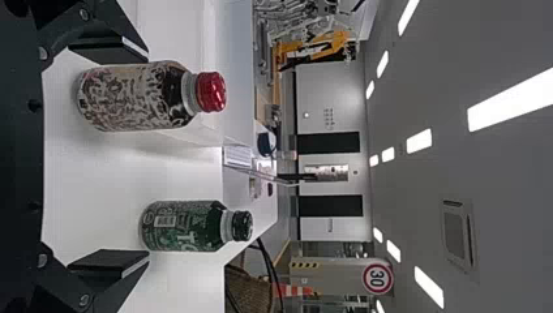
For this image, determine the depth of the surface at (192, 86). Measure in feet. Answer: 0.8 feet
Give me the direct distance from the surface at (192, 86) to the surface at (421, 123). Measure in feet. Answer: 15.2 feet
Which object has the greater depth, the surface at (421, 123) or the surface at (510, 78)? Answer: the surface at (421, 123)
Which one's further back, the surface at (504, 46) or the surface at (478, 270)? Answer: the surface at (478, 270)
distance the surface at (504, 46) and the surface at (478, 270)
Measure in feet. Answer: 7.1 feet
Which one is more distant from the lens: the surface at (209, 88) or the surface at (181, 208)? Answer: the surface at (181, 208)
